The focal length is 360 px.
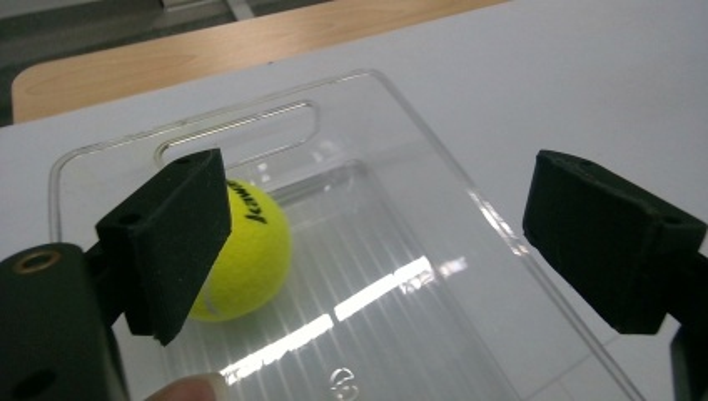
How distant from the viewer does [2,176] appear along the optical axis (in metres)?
0.231

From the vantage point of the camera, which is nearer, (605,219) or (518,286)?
(605,219)

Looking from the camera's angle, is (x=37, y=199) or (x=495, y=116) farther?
(x=495, y=116)

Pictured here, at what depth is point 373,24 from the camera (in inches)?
15.30

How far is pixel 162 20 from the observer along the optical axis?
144.1 cm

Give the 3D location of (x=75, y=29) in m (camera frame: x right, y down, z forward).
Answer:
(-1.059, -0.654, 1.369)

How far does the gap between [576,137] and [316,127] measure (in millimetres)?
203

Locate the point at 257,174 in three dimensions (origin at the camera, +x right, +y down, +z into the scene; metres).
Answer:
(-0.063, -0.017, 0.239)

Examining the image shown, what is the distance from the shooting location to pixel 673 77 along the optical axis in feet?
1.108

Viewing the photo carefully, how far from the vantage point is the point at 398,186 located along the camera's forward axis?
243mm

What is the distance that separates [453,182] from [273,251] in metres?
0.142

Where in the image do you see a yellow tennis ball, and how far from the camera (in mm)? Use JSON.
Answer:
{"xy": [252, 246], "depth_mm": 151}

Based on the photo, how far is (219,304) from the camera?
6.01 inches

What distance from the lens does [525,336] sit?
0.196m

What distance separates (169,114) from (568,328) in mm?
298

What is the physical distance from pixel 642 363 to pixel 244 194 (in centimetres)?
22.6

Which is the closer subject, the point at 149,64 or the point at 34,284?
the point at 34,284

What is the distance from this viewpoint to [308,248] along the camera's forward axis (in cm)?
21.2

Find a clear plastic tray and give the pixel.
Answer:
(383, 152)
